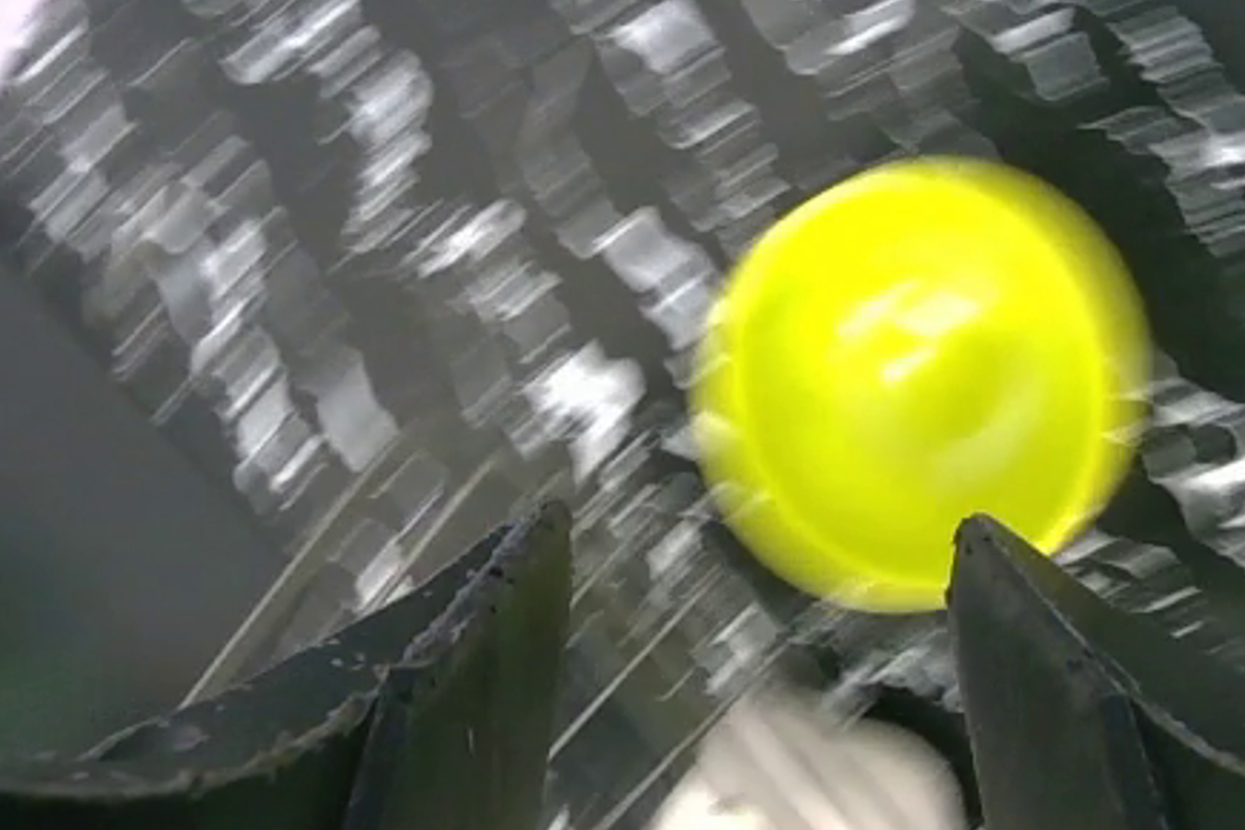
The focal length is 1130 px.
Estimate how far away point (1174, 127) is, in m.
0.313
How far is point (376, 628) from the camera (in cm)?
10.2
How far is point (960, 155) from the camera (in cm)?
34.0
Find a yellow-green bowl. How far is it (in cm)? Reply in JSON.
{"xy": [920, 359], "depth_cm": 31.6}
